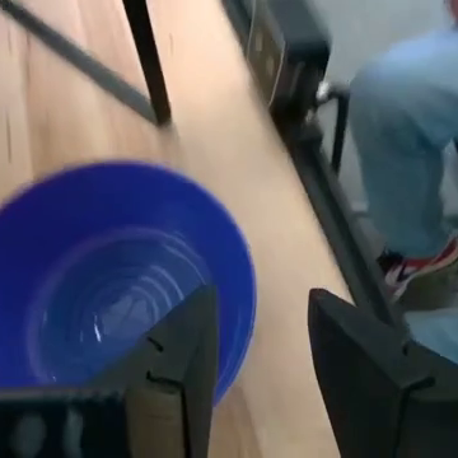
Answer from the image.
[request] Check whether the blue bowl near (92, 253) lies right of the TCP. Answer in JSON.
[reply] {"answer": false}
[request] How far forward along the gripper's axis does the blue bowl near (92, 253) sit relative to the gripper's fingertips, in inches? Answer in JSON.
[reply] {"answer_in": 3.4}
